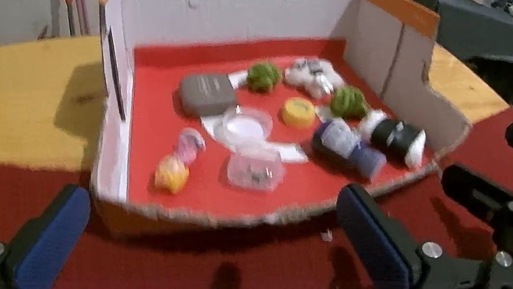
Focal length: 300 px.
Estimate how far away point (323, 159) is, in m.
0.222
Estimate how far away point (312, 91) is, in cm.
29.2
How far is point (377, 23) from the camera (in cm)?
29.5
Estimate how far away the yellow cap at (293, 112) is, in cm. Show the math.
Actual size ≈ 3.1 cm
Edges: (281, 112), (315, 112)
Apparent size = 315 - 281 = 34 px
Depth = focal length * actual size / apparent size = 300 * 3.1 / 34 = 27.4 cm
